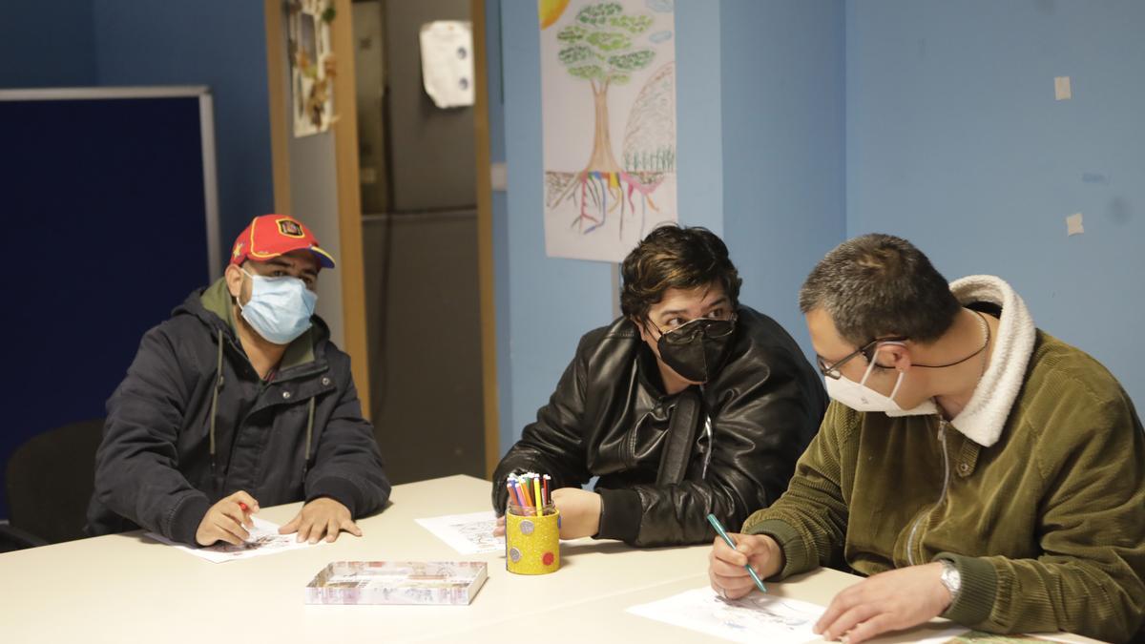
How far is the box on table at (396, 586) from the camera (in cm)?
202.3
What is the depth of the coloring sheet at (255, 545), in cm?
236.7
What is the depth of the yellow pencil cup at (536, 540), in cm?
212.9
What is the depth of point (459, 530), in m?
2.438
